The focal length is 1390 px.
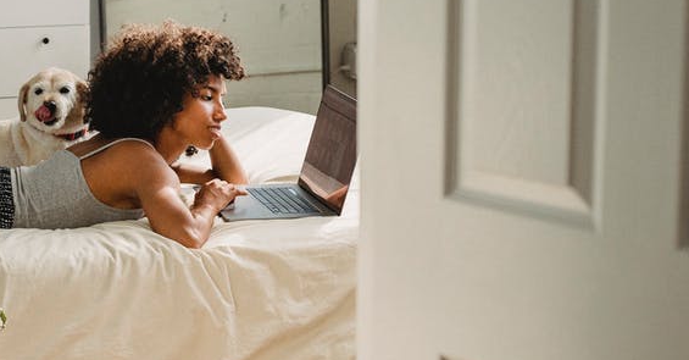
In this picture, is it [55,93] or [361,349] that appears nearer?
[361,349]

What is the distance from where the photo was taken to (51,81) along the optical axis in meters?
3.40

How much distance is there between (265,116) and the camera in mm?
3890

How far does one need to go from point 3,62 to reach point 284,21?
976 mm

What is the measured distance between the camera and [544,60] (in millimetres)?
1534

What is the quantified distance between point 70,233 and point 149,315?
285mm

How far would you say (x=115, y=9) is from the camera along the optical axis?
505 centimetres

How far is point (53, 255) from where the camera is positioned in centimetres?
269

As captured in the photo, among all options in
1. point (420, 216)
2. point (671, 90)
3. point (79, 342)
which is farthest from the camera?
point (79, 342)

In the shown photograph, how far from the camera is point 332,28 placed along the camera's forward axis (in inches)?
165

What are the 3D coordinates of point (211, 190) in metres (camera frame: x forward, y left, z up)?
(3.02, 0.29, -0.02)

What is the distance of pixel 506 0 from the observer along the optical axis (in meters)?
1.57

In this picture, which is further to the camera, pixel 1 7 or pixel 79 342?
pixel 1 7

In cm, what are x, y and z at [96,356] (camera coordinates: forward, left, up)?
(269, 48, -35)

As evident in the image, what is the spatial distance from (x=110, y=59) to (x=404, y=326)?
164cm

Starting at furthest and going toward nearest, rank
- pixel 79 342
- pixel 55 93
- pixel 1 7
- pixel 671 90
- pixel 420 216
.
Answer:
pixel 1 7, pixel 55 93, pixel 79 342, pixel 420 216, pixel 671 90

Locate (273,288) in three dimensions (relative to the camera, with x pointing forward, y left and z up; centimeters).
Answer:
(283, 14, -22)

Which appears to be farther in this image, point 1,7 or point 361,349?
point 1,7

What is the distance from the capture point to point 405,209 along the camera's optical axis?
1.70 m

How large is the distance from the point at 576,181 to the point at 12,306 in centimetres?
142

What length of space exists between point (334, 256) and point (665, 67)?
1522mm

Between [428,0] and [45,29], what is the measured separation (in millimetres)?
3157

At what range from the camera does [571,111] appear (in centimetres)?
151
